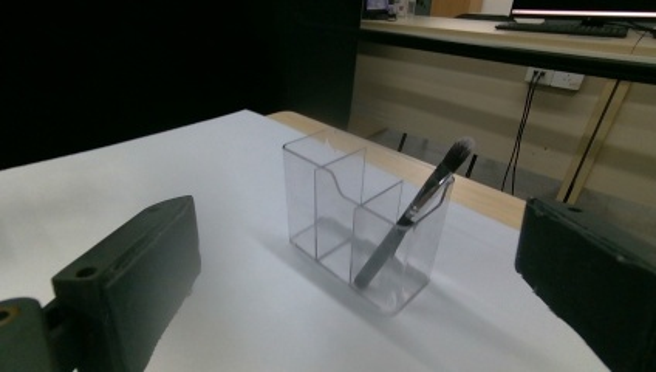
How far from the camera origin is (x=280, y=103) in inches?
45.95

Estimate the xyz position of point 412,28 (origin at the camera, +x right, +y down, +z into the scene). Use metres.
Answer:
(0.335, -0.616, 1.319)

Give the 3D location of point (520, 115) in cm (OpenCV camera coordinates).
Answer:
(74.5, -26.9, 128.8)

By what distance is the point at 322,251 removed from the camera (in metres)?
0.288

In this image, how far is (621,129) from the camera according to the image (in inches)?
43.95

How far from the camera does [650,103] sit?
1044 millimetres

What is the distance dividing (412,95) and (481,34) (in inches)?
17.32

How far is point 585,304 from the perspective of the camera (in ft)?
0.233

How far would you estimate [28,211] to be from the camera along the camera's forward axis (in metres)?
0.364

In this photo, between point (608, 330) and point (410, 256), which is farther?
point (410, 256)

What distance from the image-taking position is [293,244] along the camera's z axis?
0.323m

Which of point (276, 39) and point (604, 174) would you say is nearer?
point (276, 39)

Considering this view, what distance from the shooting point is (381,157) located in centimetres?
28.1

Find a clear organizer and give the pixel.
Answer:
(341, 213)

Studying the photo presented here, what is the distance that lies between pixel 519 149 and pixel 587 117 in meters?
0.247

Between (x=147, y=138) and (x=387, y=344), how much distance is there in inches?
19.06

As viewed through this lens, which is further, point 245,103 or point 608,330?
point 245,103

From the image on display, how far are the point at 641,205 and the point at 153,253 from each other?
61.69 inches
